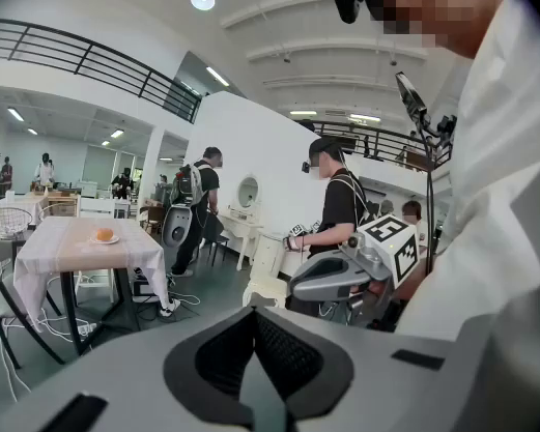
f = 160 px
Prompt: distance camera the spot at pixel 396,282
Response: 18.0 centimetres

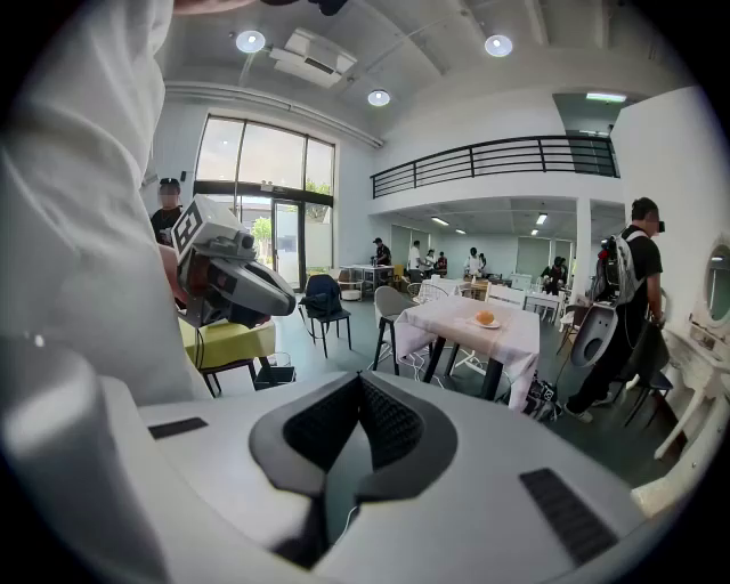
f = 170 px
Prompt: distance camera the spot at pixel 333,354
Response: 187.7 centimetres

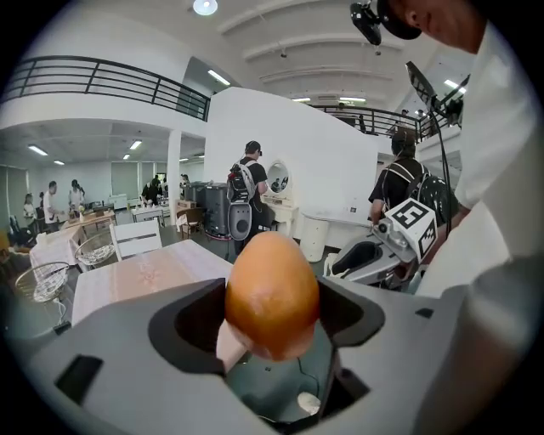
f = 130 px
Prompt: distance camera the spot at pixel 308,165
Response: 222.5 centimetres

